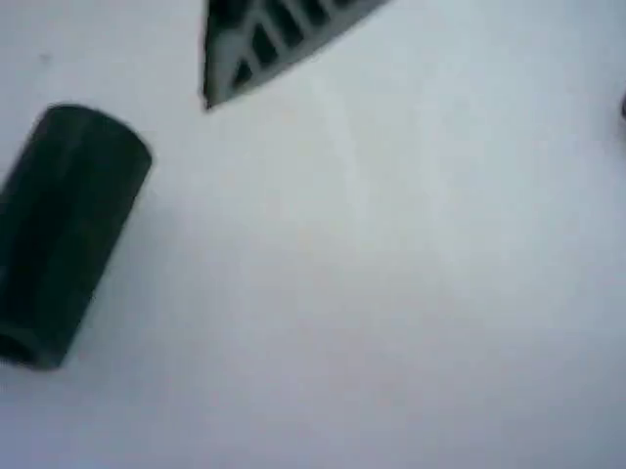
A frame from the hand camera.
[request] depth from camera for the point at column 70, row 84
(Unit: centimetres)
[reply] around 16.2 cm
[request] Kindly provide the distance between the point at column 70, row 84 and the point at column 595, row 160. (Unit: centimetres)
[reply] around 19.5 cm
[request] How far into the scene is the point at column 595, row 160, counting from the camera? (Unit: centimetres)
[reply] around 16.3 cm
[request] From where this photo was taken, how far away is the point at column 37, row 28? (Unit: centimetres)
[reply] around 15.6 cm
